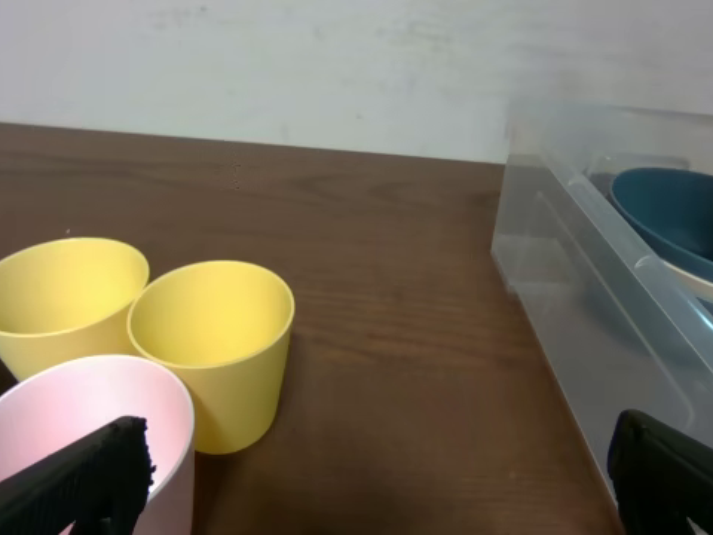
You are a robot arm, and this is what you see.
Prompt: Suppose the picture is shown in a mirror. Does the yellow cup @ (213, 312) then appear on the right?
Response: yes

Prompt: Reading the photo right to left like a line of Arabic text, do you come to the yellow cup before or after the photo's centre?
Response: after

